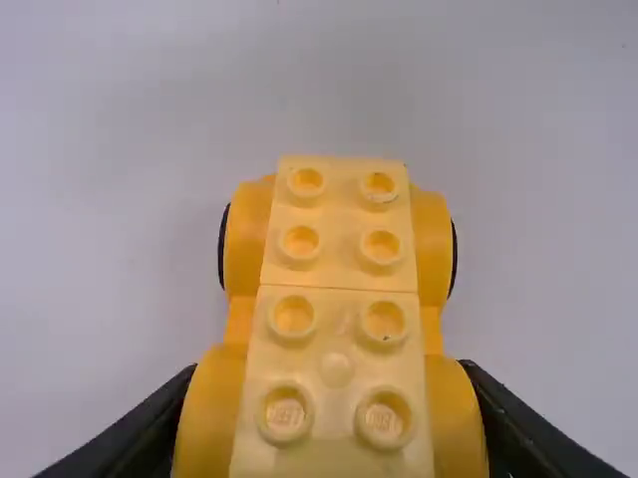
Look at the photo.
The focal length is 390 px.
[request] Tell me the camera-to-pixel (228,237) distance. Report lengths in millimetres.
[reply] ~92 millimetres
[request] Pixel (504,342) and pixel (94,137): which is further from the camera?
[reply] Pixel (94,137)
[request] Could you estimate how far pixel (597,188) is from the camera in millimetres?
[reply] ~144 millimetres
